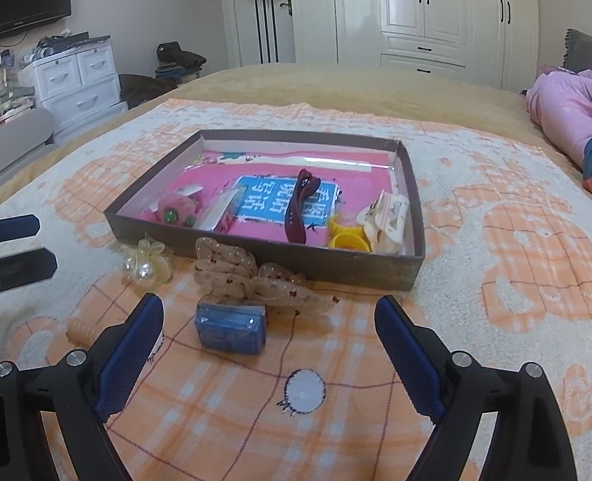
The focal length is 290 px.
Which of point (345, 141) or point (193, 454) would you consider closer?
point (193, 454)

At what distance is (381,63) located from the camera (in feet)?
7.059

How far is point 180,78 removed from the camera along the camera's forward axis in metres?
1.936

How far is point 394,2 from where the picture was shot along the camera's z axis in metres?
1.745

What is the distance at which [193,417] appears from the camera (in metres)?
0.140

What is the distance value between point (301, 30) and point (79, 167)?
2506 mm

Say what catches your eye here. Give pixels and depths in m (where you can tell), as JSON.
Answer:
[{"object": "dotted fabric bow", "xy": [253, 277]}, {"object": "blue clip", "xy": [229, 328], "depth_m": 0.166}, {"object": "pearl clip", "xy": [146, 267], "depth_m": 0.213}, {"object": "maroon hair clip", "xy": [295, 218], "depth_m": 0.256}, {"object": "wall television", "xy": [11, 0]}]

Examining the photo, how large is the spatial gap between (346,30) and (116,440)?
9.204 feet

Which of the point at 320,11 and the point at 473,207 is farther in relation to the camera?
the point at 320,11

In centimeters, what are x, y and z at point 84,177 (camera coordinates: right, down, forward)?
(-35.7, -10.3, 39.0)

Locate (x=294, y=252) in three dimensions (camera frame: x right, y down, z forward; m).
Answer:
(-0.001, 0.009, 0.217)

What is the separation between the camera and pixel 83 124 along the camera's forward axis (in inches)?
45.38

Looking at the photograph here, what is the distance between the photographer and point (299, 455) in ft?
0.412

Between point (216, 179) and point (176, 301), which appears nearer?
point (176, 301)

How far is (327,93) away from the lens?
0.754 m

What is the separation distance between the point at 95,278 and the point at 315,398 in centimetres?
21.7

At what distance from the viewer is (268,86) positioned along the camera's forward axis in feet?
2.817

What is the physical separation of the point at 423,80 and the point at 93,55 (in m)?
1.723
